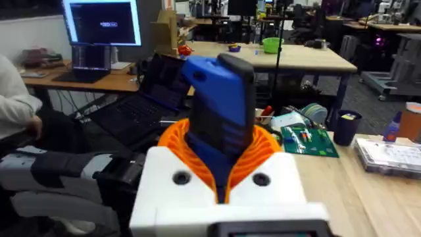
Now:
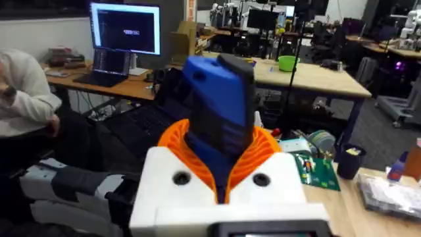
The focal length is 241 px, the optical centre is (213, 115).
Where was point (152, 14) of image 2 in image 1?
[128, 4]
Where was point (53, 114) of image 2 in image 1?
[34, 115]
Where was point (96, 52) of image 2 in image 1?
[73, 49]
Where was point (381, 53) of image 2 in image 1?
[362, 30]
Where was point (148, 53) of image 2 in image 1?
[129, 45]
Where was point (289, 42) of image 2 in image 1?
[271, 24]
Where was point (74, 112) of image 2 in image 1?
[57, 112]
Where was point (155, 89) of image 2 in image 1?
[140, 80]
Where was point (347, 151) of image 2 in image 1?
[342, 116]
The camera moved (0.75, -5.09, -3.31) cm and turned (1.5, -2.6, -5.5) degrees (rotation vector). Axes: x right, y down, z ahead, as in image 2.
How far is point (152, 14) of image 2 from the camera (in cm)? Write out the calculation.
Match in image 1: (128, 4)
Lens distortion: small
With the camera's turn undone = (128, 4) rotated by (-1.5, 2.6, 5.5) degrees = (151, 6)
Shift in y = 6 - 14 = -8 px, too small to triangulate
Depth: about 174.7 cm
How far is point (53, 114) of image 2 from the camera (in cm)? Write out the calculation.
Match in image 1: (34, 115)
Lens distortion: small
With the camera's turn undone = (34, 115) rotated by (-1.5, 2.6, 5.5) degrees = (51, 105)
Shift in y = 105 - 114 = -9 px, too small to triangulate
Depth: about 141.4 cm
